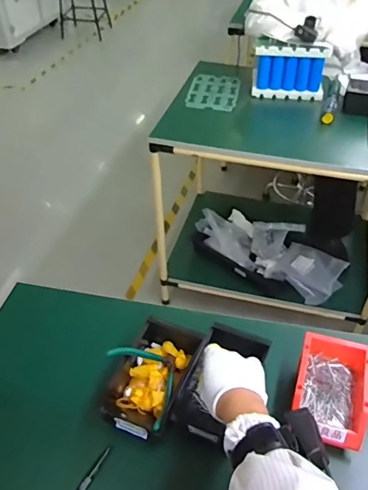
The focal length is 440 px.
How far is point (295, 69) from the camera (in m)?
1.46
